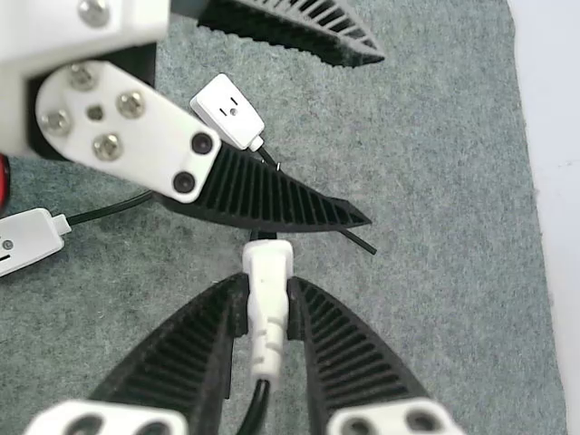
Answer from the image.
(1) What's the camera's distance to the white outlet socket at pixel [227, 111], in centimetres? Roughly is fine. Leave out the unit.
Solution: 29
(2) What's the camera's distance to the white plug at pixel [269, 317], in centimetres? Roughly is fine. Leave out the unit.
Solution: 12
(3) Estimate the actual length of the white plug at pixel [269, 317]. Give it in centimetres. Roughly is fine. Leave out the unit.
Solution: 4
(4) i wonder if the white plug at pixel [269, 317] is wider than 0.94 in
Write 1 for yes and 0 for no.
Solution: 0
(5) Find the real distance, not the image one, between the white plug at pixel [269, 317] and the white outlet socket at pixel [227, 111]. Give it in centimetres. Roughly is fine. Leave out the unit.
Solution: 21
